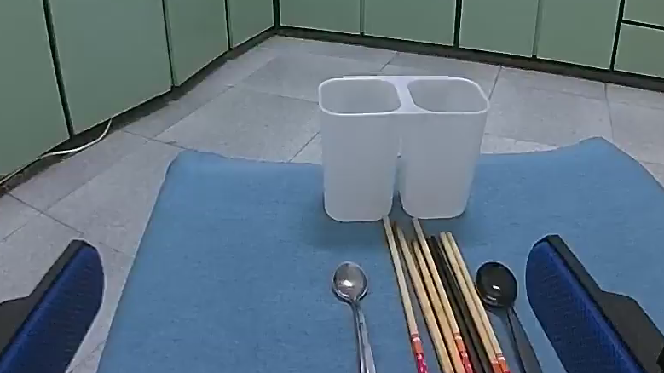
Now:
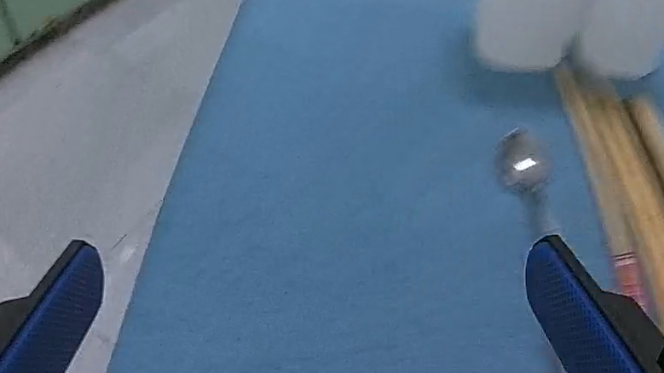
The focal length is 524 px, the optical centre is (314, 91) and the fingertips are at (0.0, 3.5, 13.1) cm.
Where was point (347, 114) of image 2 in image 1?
[235, 257]
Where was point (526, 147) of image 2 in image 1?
[347, 272]
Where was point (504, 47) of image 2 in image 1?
[340, 208]
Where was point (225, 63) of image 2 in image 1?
[151, 228]
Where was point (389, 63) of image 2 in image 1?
[266, 222]
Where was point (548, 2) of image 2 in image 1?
[369, 176]
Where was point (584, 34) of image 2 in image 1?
[401, 194]
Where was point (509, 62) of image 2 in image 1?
[347, 218]
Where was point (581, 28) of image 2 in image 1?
[399, 190]
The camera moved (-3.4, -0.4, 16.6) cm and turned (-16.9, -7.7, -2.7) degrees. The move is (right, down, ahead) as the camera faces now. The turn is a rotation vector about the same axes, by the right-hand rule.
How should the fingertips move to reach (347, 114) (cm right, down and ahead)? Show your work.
Same point in image 1: (235, 257)
Lens distortion: too large to triangulate
Estimated depth ≈ 32.3 cm
Right of the camera = (x - centre x) * depth / focal length = (347 - 314) * 32.3 / 524 = 2.0 cm
Down from the camera = (y - centre y) * depth / focal length = (114 - 91) * 32.3 / 524 = 1.4 cm
From the fingertips = (right, down, depth) - fingertips = (2.0, 1.4, 32.3) - (0.0, 3.5, 13.1) = (2.0, -2.1, 19.2) cm
Between the fingers? no
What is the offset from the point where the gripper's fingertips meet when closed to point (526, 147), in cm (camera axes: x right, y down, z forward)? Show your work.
Same point in image 1: (347, 272)
Lens distortion: too large to triangulate
Estimated depth ≈ 26.3 cm
Right of the camera ≈ 11.3 cm
Down from the camera ≈ 3.0 cm
From the fingertips = (right, down, depth) - fingertips = (11.3, 3.0, 26.3) - (0.0, 3.5, 13.1) = (11.3, -0.5, 13.2) cm
Between the fingers? no
